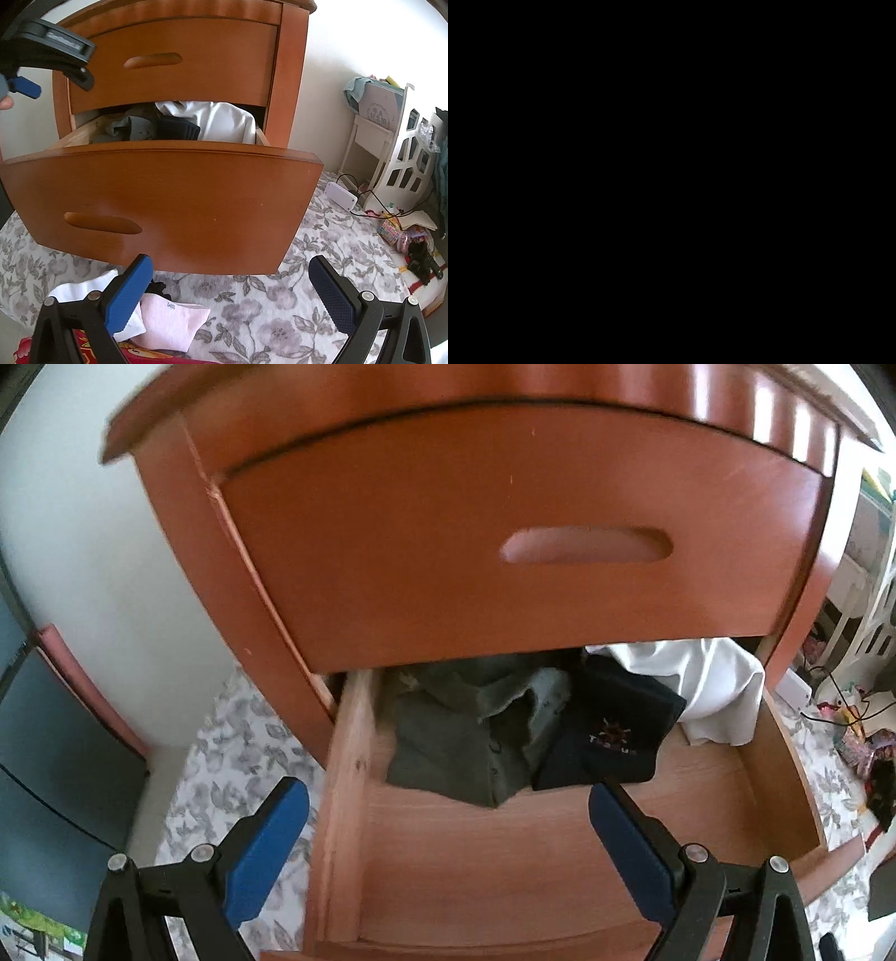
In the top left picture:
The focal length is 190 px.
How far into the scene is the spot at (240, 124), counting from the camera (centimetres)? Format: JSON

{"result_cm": 27.8}

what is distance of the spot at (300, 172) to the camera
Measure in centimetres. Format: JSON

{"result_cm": 12.4}

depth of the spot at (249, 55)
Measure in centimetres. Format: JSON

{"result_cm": 24.1}

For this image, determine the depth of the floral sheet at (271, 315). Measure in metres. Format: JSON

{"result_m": 0.246}

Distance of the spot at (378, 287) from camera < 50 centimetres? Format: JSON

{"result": true}

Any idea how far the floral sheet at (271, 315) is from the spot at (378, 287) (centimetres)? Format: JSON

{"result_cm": 27.7}

